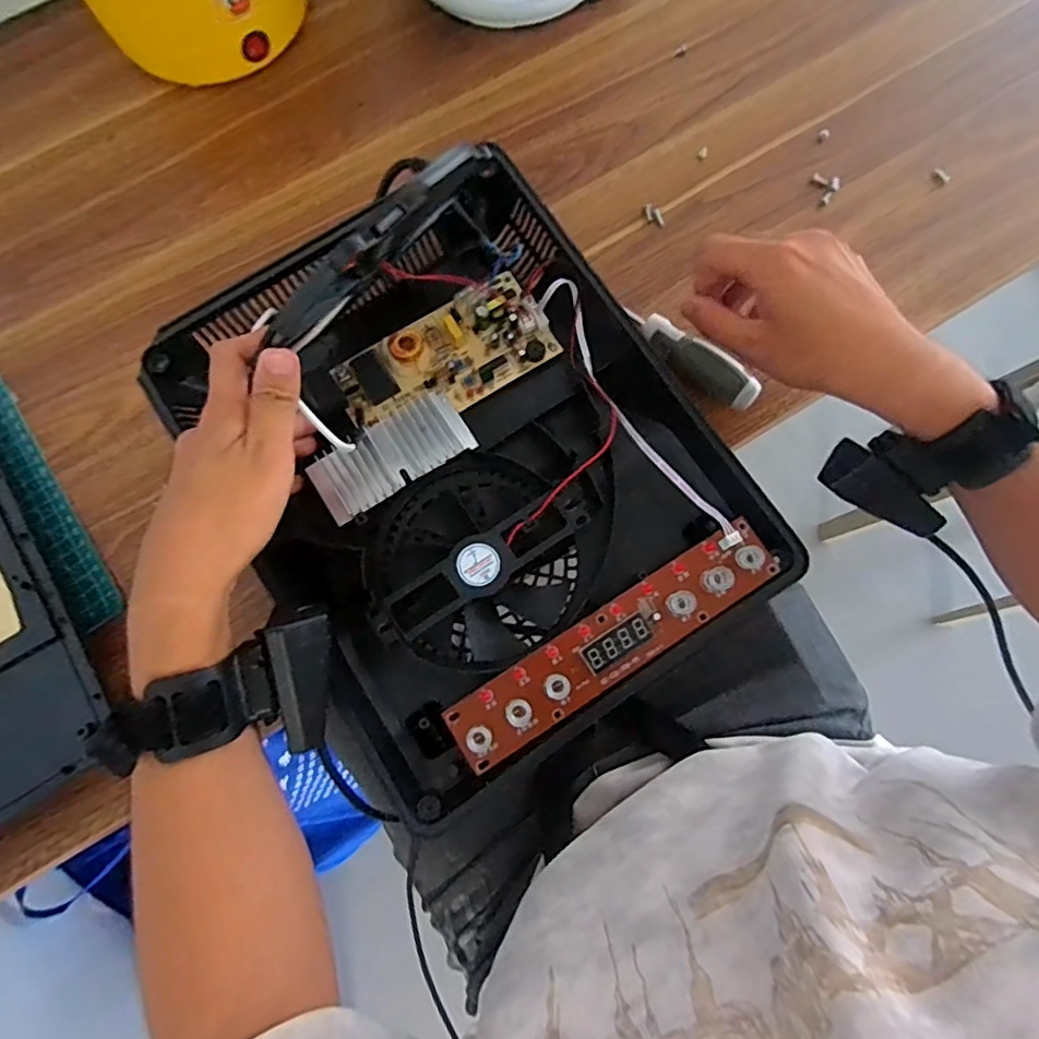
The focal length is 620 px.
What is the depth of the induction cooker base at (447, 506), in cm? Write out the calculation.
Opposite edges: (294, 249), (595, 728)
Real span ~ 35.2 cm
Span in the image = sqrt((595 - 294)**2 + (728 - 249)**2) = 566 px
Distance from the camera = focal length * real span / span in the image = 620 * 35.2 / 566 = 38.6 cm
